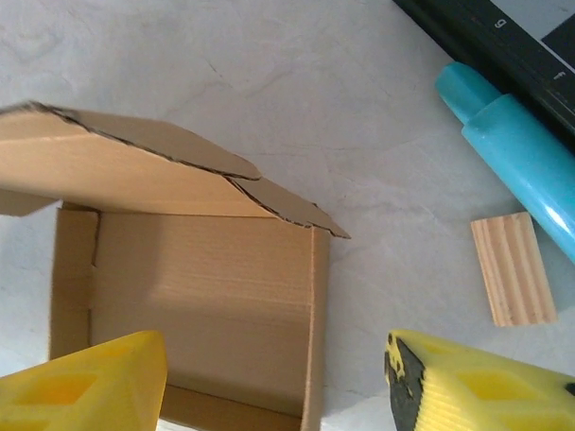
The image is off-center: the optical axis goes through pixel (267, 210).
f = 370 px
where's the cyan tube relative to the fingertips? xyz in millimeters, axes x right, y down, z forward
132, -63, 98
